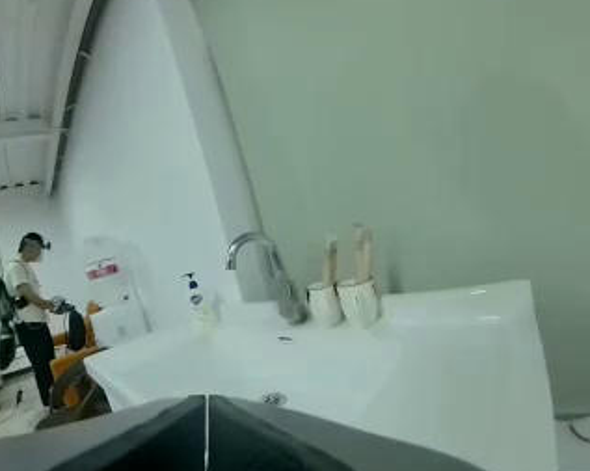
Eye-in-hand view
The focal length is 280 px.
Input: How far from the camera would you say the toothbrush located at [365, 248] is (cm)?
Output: 62.5
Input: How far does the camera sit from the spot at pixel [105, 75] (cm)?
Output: 138.1
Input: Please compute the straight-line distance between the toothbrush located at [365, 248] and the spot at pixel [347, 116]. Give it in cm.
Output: 38.3
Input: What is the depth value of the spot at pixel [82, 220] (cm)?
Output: 221.8
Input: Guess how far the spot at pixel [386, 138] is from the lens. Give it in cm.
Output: 72.8
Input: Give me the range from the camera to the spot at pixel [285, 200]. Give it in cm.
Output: 94.9
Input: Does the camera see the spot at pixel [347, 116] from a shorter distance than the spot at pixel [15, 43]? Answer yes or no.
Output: Yes
